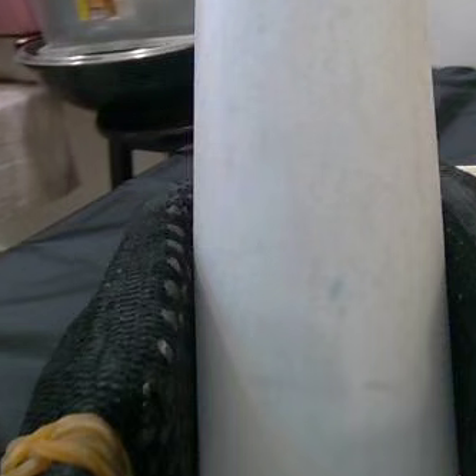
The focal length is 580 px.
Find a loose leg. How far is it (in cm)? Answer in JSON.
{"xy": [315, 202], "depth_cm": 6.6}
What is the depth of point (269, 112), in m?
0.068
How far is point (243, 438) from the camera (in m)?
0.067
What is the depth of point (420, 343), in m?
0.067
